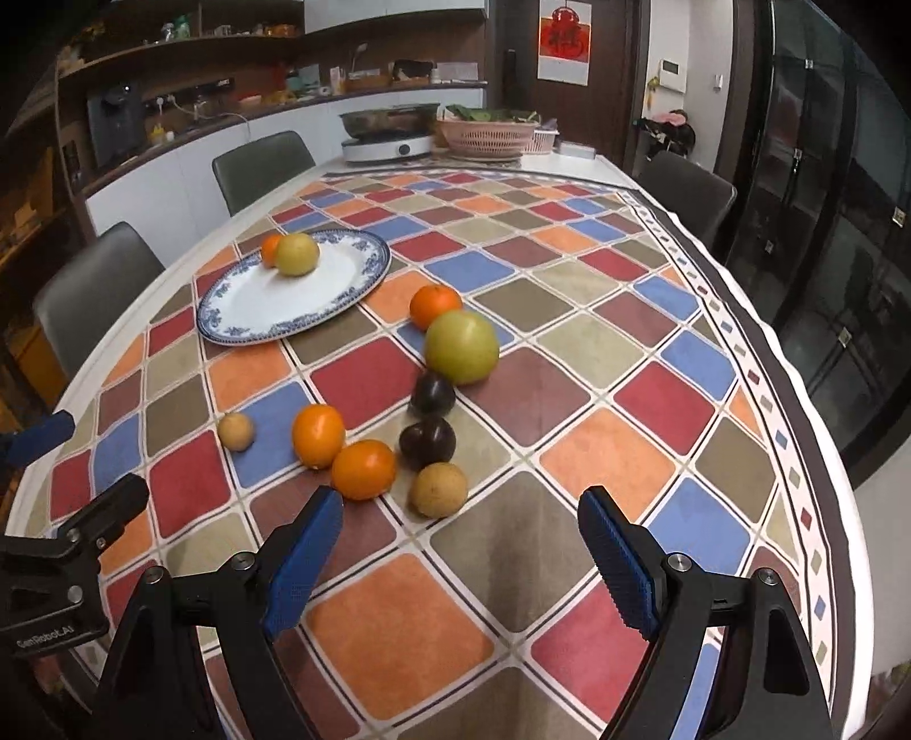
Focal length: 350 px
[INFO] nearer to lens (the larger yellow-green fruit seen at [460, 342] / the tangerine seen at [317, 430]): the tangerine
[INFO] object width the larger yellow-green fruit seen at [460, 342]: 4.7 centimetres
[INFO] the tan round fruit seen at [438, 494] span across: 2.6 centimetres
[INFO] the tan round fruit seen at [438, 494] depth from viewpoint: 16.0 centimetres
